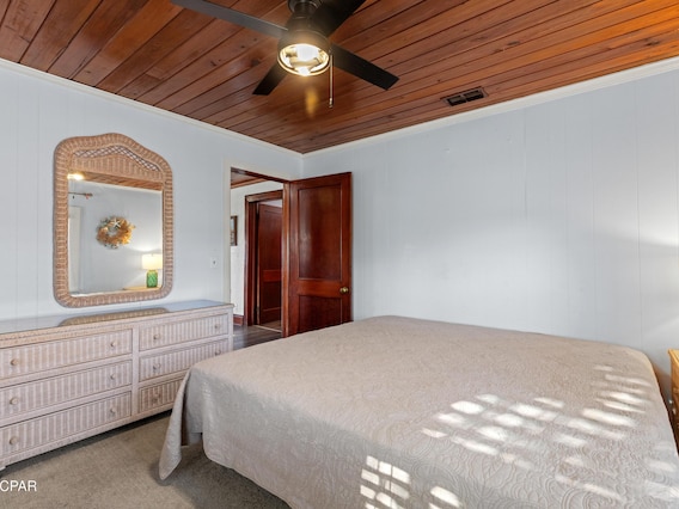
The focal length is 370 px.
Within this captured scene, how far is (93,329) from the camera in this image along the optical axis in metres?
2.31

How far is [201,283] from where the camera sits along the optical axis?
3.39 meters

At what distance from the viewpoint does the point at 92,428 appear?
7.59 feet

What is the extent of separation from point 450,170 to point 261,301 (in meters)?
4.09

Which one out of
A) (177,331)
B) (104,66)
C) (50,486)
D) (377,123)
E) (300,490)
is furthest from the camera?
(377,123)

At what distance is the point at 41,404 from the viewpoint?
2.11 meters

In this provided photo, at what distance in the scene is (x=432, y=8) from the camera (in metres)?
1.80

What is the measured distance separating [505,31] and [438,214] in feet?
5.12

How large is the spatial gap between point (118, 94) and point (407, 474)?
3.17 metres

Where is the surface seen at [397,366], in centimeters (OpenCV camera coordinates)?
(29, 57, 185)

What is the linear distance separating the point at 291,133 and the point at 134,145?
1408 millimetres

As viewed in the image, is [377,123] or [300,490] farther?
[377,123]

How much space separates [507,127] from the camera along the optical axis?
116 inches

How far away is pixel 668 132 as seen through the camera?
2.32 m

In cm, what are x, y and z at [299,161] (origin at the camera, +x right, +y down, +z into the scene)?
(-49, -113, 443)

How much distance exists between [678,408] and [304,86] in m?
2.97

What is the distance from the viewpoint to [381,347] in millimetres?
2226

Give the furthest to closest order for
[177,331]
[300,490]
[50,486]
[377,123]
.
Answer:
1. [377,123]
2. [177,331]
3. [50,486]
4. [300,490]

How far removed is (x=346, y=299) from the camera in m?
3.79

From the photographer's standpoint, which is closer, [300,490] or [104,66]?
[300,490]

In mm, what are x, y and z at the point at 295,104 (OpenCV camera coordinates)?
(-350, -1195, 2906)

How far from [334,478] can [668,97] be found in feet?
9.62
